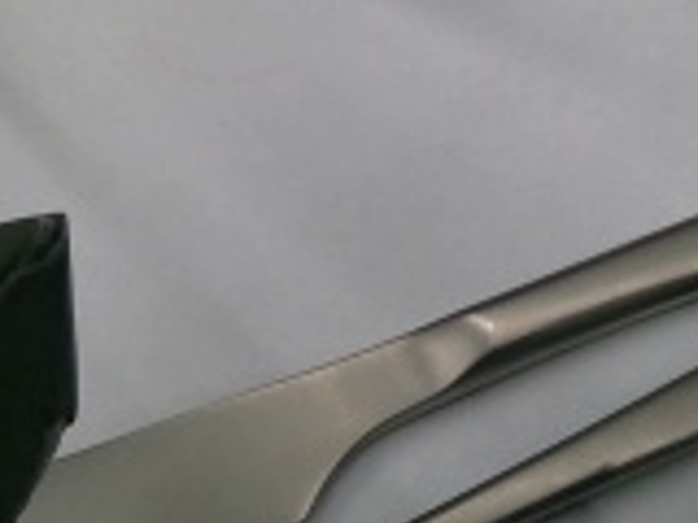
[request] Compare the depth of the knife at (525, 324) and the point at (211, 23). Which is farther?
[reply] the point at (211, 23)
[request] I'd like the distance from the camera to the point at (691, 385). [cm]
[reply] roughly 13.4 cm
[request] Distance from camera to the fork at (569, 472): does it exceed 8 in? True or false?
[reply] false
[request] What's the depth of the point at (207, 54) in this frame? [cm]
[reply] roughly 18.2 cm
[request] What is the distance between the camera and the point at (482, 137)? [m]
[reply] roughly 0.167 m
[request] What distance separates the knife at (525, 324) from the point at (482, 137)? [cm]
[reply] roughly 4.0 cm
